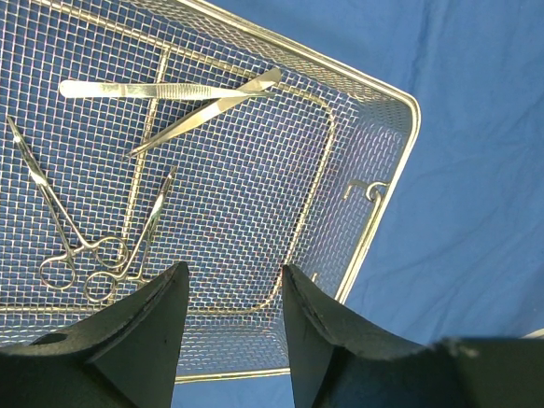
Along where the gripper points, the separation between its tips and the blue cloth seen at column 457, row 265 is 19 centimeters.
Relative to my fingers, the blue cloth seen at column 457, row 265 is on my right.
